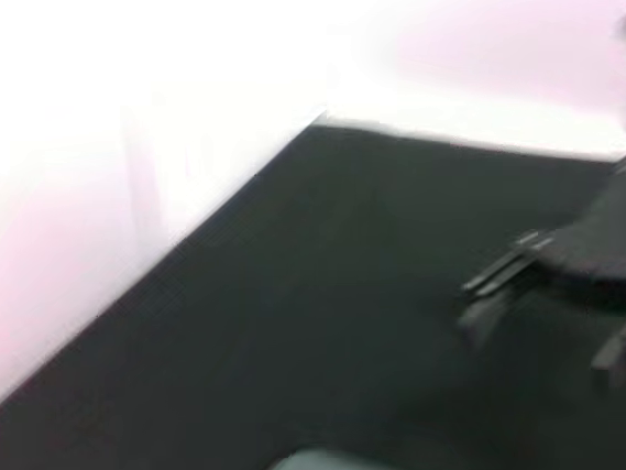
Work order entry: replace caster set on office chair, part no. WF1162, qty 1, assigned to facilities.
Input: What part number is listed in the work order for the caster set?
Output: The part number listed is WF1162.
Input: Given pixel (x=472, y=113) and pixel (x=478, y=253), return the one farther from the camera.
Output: pixel (x=472, y=113)
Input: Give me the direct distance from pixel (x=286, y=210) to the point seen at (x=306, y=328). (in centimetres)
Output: approximately 18.2 cm
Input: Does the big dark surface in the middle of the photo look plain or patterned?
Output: Mostly plain, no clear pattern
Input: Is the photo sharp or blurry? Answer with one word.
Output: Blurry
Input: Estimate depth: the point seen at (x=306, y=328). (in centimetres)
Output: approximately 53.9 cm
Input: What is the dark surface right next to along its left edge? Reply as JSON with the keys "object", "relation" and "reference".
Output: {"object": "dark surface", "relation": "next to", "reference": "pale wall"}
